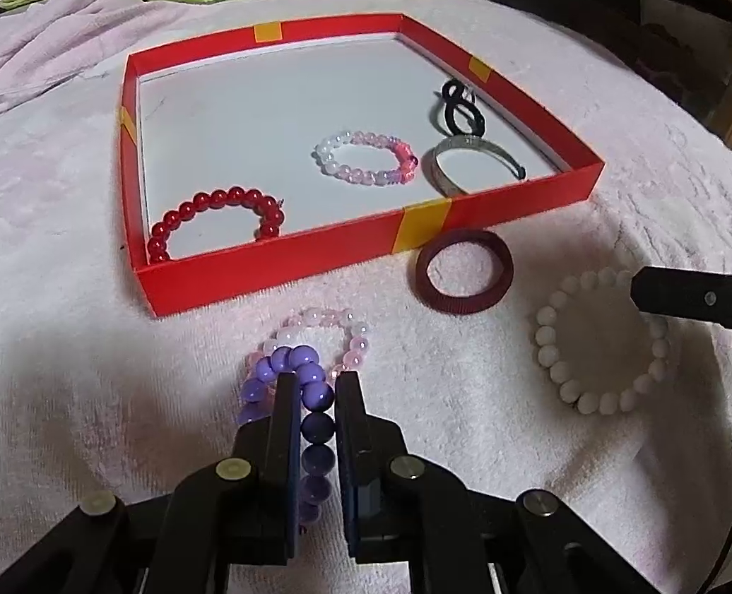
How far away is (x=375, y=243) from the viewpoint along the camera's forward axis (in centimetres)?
19.3

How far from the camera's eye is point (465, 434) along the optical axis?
157 millimetres

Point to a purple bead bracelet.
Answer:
(318, 427)

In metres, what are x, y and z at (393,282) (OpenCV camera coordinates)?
(0.012, -0.007, 0.196)

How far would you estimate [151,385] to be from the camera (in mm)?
155

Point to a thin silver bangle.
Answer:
[467,164]

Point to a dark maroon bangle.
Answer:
[464,272]

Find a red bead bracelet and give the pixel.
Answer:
[215, 220]

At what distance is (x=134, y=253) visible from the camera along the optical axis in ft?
0.519

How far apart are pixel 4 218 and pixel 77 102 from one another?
0.161 metres

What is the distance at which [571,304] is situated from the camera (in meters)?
0.198

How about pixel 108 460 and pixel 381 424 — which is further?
pixel 108 460

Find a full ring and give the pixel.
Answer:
[600,346]

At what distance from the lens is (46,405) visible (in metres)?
0.140

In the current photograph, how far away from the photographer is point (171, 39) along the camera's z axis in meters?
0.406

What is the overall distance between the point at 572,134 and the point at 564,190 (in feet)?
0.168

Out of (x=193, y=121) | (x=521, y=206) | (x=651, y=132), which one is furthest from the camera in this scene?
(x=651, y=132)

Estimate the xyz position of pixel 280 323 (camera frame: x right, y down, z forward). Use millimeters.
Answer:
(-36, 11, 178)

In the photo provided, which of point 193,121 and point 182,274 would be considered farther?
point 193,121

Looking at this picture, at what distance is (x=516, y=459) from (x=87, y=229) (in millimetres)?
240

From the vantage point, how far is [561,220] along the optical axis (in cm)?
23.5

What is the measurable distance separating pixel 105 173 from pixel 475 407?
0.827 ft

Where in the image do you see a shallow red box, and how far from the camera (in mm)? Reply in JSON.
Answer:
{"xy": [275, 261], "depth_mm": 175}
